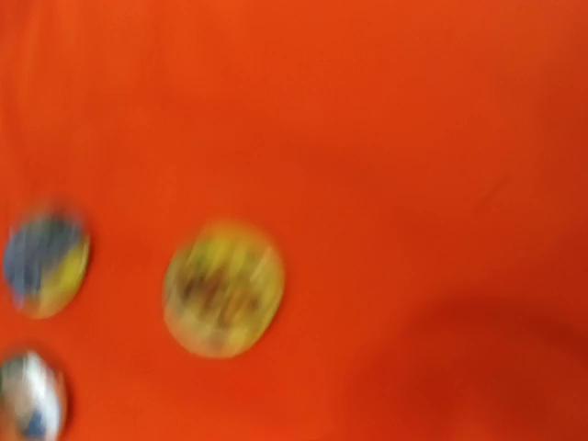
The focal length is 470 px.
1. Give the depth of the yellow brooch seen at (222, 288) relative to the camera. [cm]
15.8 cm
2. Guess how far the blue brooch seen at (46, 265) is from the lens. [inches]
6.8 in
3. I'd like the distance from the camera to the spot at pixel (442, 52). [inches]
6.5 in
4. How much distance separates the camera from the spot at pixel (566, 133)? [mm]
151 mm
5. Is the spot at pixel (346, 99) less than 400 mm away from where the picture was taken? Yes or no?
Yes
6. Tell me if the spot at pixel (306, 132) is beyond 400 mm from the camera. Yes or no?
No
